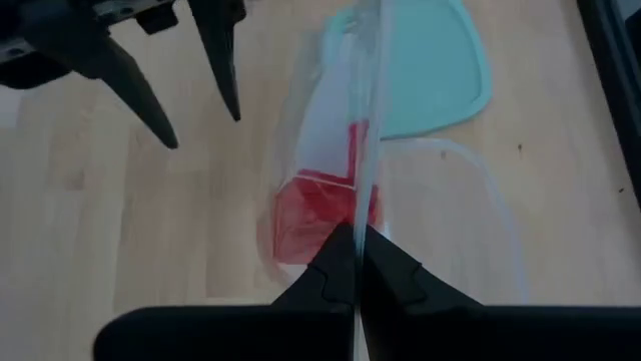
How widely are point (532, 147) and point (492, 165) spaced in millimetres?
44

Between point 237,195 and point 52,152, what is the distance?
208 millimetres

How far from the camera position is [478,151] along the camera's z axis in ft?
1.023

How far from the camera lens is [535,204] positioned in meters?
0.296

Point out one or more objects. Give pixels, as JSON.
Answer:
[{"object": "clear plastic bag", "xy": [321, 150]}, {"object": "clear container", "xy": [481, 202]}]

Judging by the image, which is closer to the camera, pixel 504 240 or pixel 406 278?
pixel 406 278

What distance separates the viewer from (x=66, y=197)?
1.065ft

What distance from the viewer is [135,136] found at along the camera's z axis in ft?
1.106

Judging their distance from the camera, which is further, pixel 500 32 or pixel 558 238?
pixel 500 32

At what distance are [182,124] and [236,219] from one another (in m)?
0.118

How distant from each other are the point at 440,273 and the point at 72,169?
14.86 inches

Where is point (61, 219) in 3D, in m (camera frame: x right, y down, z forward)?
(-0.261, 0.037, 0.319)

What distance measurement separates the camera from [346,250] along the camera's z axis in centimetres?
8.3

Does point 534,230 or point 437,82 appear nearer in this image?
point 534,230

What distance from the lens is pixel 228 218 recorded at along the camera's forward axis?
31.0 centimetres

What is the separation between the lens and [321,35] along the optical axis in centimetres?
35.4

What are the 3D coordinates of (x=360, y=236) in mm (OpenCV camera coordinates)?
(10, 15, 93)

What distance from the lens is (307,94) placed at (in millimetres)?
333
